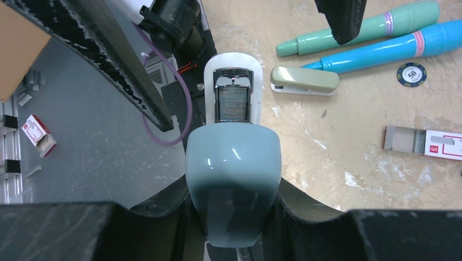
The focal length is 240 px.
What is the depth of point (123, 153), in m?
0.47
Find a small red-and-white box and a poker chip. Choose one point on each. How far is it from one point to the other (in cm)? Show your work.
Small red-and-white box: at (36, 130), depth ≈ 52.4 cm
Poker chip: at (411, 74), depth ≈ 36.3 cm
Offset in the image plane ≈ 72.5 cm
Depth offset = 52.4 − 36.3 = 16.1 cm
Total distance = √(offset in the image plane² + depth offset²) = √(72.5² + 16.1²) = 74.3 cm
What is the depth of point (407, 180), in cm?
34.3
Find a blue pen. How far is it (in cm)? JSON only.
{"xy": [437, 39], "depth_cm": 32.8}
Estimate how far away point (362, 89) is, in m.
0.38
